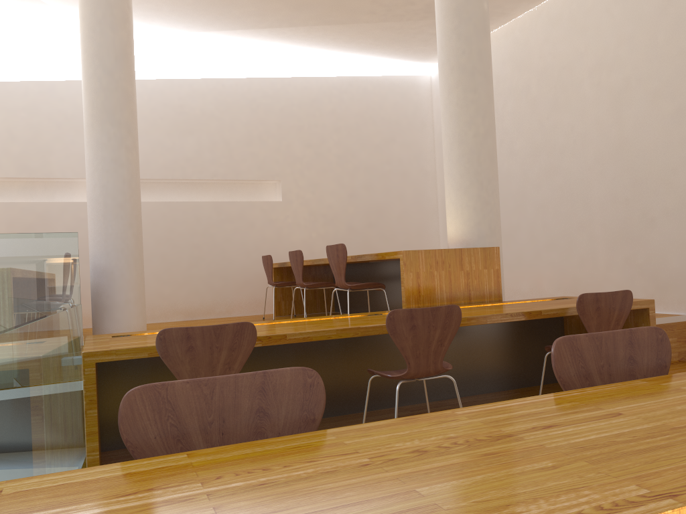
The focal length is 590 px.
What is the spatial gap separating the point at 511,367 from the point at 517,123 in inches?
136

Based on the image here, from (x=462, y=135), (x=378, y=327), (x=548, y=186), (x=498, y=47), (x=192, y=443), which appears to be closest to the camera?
(x=192, y=443)

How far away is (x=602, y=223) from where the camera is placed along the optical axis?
18.2 ft

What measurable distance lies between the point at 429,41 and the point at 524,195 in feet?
7.40

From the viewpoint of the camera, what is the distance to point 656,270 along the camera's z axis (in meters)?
5.02

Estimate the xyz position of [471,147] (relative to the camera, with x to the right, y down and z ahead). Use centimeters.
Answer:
(100, -85, 461)

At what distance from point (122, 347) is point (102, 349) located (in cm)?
8

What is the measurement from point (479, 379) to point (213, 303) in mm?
3891

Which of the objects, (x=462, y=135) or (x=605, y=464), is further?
(x=462, y=135)

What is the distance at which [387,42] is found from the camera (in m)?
7.17

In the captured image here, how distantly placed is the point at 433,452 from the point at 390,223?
7.07 m

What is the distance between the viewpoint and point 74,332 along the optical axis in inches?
109

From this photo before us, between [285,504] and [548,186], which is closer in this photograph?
[285,504]

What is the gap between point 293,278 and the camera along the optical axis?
6.83 metres

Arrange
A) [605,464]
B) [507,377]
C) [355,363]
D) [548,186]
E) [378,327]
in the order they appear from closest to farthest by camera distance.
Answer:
[605,464] → [378,327] → [355,363] → [507,377] → [548,186]

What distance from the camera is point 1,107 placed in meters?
6.23

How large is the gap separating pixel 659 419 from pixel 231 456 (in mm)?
717

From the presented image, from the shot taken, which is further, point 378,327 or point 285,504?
point 378,327

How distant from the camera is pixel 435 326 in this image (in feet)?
8.82

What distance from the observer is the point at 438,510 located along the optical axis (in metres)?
0.69

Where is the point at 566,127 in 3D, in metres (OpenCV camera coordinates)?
(2.22, -1.29, 5.91)

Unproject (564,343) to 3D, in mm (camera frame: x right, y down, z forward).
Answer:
(537, 209, 1440)

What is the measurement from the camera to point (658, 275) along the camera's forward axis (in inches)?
197
